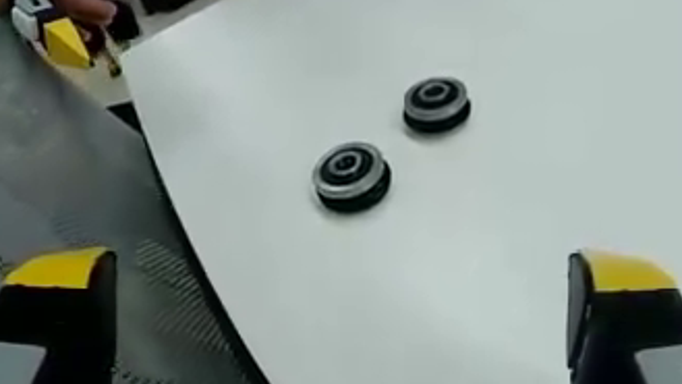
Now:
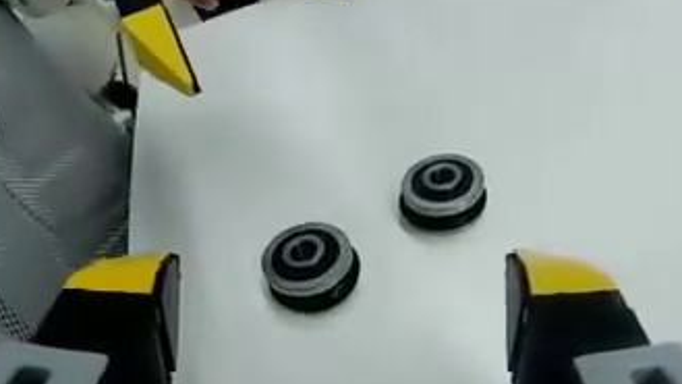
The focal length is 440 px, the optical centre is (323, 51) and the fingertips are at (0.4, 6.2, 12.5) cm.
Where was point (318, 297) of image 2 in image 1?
[360, 197]
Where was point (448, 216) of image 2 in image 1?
[443, 119]
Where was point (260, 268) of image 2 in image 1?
[310, 181]
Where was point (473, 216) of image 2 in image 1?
[462, 119]
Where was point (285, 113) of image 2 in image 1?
[278, 76]
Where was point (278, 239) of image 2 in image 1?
[325, 157]
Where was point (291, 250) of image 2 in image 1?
[335, 163]
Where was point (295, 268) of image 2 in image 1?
[339, 176]
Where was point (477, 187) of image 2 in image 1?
[462, 97]
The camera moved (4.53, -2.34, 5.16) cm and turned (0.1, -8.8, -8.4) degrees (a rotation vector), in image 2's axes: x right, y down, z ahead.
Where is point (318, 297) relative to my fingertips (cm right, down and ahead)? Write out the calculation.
Same point in image 1: (360, 197)
Lens distortion: noticeable, but triangulation still works here
Corrected for the turn = (360, 197) rotated by (-0.1, 8.8, 8.4) degrees = (407, 210)
Parallax in x = 407 - 318 = 89 px
Pixels from centre = 407 - 323 = 84 px
Depth = (focal length * move right - pixels from centre * move ahead) / parallax = (440 * 4.53 - 84 * 5.16) / 89 = (1993.2 - 433.44) / 89 = 1559.76 / 89 = 17.5 cm
Right of the camera ~ -0.2 cm
Down from the camera ~ 11.0 cm
Offset = (right, down, depth) - fingertips = (-0.2, 11.0, 17.5) - (0.4, 6.2, 12.5) = (-0.6, 4.8, 5.0) cm
Is that point where the fingertips would close? no
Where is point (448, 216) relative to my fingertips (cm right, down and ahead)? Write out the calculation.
Same point in image 1: (443, 119)
Lens distortion: too large to triangulate
Estimated depth ~ 18.8 cm
Right of the camera ~ 5.8 cm
Down from the camera ~ 7.7 cm
Offset = (right, down, depth) - fingertips = (5.8, 7.7, 18.8) - (0.4, 6.2, 12.5) = (5.4, 1.5, 6.3) cm
Is that point where the fingertips would close? no
